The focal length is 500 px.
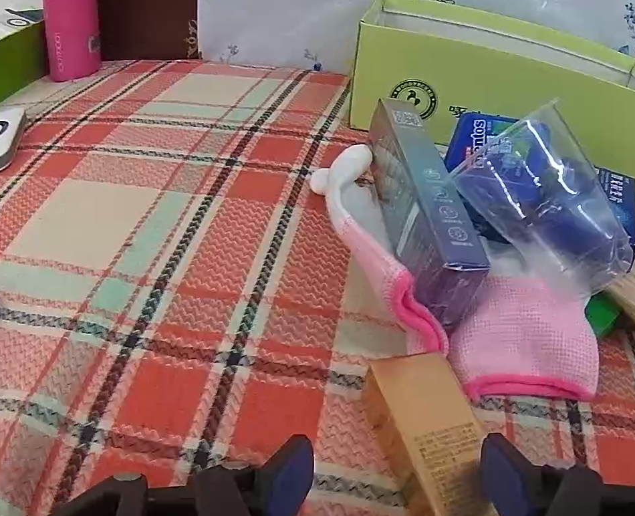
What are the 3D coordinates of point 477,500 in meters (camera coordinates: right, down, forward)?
(0.049, 0.076, 0.137)

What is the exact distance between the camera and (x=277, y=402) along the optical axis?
0.191 m

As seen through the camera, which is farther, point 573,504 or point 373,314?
point 373,314

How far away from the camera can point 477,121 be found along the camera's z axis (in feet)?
0.854

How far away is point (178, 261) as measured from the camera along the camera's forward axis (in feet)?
0.836

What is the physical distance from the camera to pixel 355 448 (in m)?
0.176

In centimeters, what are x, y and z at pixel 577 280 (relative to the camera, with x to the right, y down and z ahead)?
(12.2, 0.8, 21.2)

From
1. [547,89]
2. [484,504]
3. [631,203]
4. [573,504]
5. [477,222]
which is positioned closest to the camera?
[573,504]

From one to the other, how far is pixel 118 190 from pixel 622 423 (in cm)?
31.4

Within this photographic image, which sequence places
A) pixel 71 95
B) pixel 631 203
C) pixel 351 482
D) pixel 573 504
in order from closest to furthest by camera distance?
pixel 573 504, pixel 351 482, pixel 631 203, pixel 71 95

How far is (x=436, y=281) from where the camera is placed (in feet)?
0.633

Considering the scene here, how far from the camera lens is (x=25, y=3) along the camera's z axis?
50.9cm

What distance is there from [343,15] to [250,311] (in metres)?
0.367

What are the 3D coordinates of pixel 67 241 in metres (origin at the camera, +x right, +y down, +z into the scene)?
(-0.145, -0.013, 0.261)

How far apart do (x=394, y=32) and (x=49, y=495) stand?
1.093 feet

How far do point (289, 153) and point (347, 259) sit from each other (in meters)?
0.116

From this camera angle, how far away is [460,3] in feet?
1.430

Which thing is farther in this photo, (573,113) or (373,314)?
(573,113)

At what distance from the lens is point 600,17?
406 mm

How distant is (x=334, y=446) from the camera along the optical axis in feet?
0.579

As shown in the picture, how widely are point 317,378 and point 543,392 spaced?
3.85 inches

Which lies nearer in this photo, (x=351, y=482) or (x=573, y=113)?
(x=351, y=482)

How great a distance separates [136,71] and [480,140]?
0.383m
